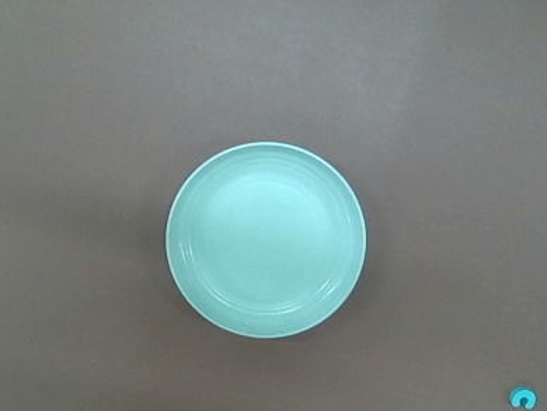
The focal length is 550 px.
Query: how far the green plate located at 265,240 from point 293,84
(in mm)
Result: 155 mm.
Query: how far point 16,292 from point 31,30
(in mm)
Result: 268 mm.
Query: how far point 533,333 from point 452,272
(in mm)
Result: 113 mm.
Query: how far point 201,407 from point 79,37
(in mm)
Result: 405 mm.
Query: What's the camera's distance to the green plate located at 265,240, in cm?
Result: 55.4 cm.
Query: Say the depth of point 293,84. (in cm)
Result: 54.2 cm.
